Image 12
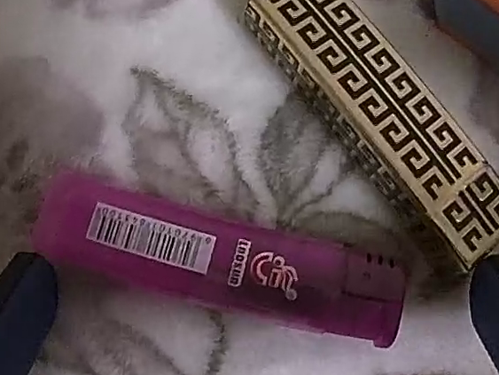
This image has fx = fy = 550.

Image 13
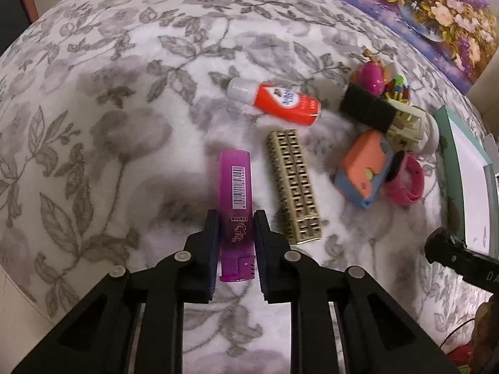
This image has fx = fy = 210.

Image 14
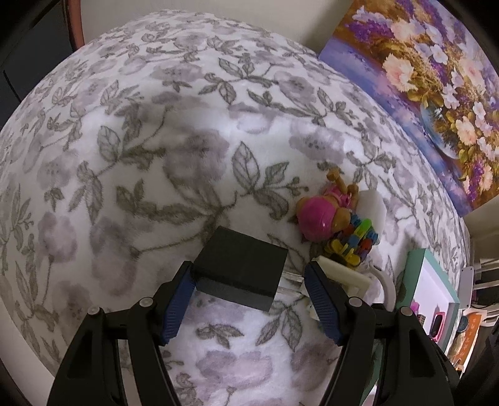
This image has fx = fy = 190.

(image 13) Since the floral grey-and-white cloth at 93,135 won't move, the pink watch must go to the left in the image to meet it.
